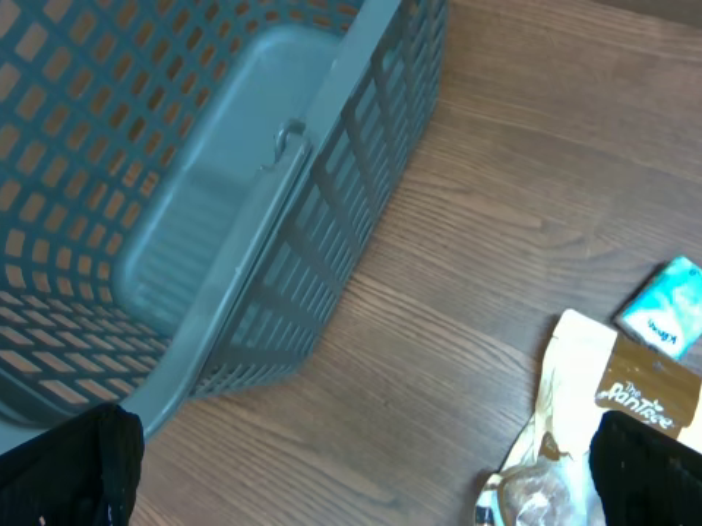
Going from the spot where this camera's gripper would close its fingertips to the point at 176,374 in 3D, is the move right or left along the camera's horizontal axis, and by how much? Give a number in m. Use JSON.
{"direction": "left", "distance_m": 0.066}

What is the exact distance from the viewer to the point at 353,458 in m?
0.421

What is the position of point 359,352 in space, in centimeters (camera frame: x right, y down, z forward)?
(0.8, 8.4, 44.5)

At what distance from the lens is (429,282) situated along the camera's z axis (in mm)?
450

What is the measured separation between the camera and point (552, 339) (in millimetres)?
380

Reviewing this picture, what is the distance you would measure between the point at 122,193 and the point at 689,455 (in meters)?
0.488

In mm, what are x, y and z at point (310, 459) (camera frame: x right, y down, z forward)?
(-36, 178, 429)

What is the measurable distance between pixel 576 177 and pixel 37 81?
0.466 meters

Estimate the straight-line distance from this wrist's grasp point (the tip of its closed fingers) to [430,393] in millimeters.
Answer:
344

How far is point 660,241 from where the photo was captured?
41.6 centimetres

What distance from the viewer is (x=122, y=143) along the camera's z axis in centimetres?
44.6

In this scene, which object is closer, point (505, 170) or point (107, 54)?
point (107, 54)

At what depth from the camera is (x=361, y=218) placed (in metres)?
0.376

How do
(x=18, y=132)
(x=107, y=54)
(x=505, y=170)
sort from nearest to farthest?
(x=18, y=132) < (x=107, y=54) < (x=505, y=170)

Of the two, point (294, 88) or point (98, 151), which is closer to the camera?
point (98, 151)

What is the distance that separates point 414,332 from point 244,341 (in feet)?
0.697

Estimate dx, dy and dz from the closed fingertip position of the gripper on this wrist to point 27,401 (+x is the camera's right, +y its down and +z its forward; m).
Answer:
(-0.149, 0.029, 0.124)

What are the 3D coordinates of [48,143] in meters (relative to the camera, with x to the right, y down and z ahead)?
(-0.245, -0.097, 0.389)

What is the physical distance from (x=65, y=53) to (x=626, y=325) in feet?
1.638

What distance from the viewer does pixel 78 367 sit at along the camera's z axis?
29.2cm

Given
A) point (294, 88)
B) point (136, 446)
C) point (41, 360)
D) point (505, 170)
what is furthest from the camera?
point (294, 88)

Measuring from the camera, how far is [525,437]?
38.5 cm

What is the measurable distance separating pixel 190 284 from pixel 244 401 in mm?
128

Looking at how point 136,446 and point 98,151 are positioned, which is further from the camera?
point 98,151

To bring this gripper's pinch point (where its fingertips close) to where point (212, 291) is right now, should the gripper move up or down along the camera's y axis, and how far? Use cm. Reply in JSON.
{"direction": "up", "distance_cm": 2.3}

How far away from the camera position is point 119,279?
482 millimetres

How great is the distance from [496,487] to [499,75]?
15.63 inches
